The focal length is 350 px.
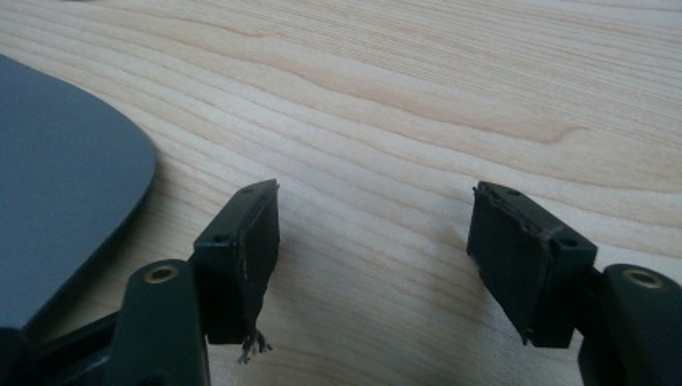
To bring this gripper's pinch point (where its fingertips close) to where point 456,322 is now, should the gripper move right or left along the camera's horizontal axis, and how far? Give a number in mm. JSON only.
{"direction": "right", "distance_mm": 24}

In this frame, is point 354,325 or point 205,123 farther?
point 205,123

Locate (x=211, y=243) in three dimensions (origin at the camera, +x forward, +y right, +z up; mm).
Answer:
(65, -24, -10)

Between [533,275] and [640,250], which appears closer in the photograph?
[533,275]

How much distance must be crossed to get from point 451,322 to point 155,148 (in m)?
0.115

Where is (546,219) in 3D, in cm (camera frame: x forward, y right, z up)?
(7.2, 4.3, -0.6)

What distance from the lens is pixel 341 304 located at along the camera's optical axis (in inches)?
3.98

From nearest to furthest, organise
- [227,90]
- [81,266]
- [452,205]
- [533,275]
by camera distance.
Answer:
[533,275] → [81,266] → [452,205] → [227,90]

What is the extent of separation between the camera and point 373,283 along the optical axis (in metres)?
0.104

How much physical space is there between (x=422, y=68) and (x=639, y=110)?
0.282 ft

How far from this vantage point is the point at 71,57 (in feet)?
0.492

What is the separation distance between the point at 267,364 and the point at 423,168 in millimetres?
79

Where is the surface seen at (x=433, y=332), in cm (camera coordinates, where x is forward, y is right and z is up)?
(9.7, 2.6, -3.9)

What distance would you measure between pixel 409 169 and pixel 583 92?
8.3 centimetres

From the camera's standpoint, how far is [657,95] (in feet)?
0.459

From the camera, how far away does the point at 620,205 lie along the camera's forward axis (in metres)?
0.117

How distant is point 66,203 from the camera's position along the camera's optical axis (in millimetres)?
104

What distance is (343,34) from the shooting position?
0.516ft

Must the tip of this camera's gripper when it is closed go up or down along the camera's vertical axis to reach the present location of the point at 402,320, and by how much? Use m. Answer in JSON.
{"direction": "down", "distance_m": 0.030}

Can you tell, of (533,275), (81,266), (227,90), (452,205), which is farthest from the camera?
(227,90)

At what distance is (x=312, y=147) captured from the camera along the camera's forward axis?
12.7 centimetres

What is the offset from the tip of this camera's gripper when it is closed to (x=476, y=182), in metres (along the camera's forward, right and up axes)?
(0.008, 0.038, 0.010)

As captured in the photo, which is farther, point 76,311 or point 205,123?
point 205,123

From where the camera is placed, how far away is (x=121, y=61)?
149 millimetres

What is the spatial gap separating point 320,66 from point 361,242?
3.12 inches

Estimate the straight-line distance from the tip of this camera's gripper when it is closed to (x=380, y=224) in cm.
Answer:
0.6

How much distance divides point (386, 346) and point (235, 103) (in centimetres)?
10.3
